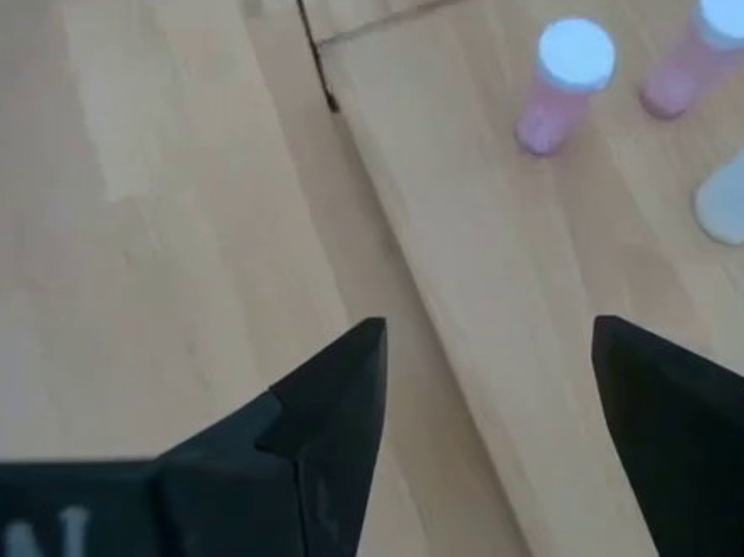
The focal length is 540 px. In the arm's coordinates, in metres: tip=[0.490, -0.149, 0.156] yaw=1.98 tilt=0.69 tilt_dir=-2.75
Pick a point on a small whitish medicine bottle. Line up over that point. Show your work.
Small whitish medicine bottle: pixel (576, 51)
Where the gripper would land: (461, 388)
Gap right in the picture ≈ 0.037 m
Gap up in the picture ≈ 0.108 m
Picture right, in the arm's axes = (cos(yaw), sin(yaw)) = (cos(1.98), sin(1.98)) = (-0.398, 0.917)
Picture up, in the arm's axes = (-sin(yaw), cos(yaw)) = (-0.917, -0.398)
Move = gap right × picture right + gap up × picture up = 0.037 × (-0.398, 0.917) + 0.108 × (-0.917, -0.398) = (-0.114, -0.009) m
New position = tip + move = (0.490, -0.149) + (-0.114, -0.009) = (0.376, -0.158) m
Length of the move = √((-0.114)² + (-0.009)²) = 0.114 m
Lined up before moving (within 0.02 m)? 0.114 ≥ 0.02, so no
